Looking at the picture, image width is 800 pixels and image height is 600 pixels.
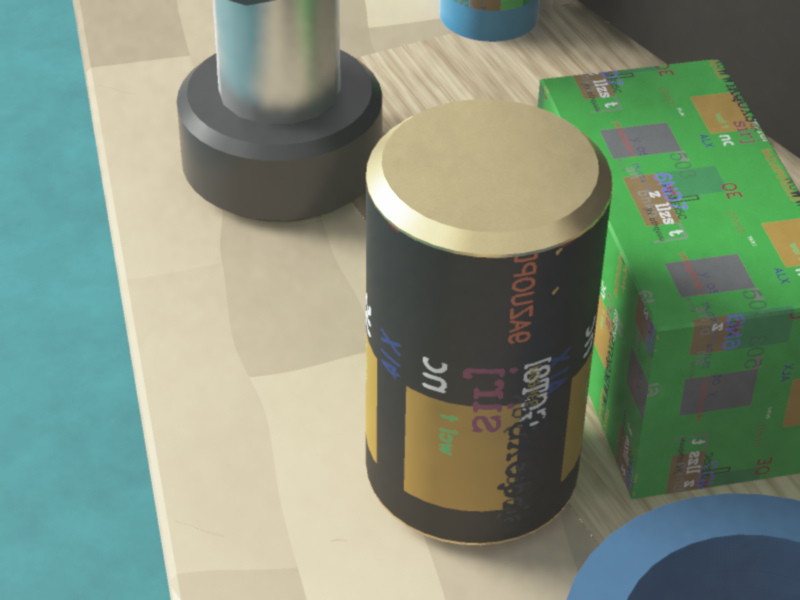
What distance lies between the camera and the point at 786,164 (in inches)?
26.62

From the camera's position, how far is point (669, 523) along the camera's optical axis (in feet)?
1.57

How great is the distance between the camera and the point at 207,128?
631mm

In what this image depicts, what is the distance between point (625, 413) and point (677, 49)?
208mm

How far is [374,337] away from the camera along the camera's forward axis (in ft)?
1.64

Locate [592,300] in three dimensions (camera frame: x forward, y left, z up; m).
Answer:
(0.488, -0.053, 0.000)

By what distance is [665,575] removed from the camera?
47.8cm

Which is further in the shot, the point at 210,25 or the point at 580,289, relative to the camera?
the point at 210,25

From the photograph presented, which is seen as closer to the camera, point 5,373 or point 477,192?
point 477,192

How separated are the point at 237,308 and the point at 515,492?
5.56 inches

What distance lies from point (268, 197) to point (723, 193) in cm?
17.0

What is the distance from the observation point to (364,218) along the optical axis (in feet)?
2.13

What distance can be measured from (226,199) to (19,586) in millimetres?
886

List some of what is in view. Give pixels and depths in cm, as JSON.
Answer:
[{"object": "box", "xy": [691, 279], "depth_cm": 51.7}]

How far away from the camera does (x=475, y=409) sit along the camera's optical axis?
0.49 metres

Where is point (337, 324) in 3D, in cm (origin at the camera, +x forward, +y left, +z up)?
(60.7, 2.1, -0.8)

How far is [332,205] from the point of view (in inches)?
25.35
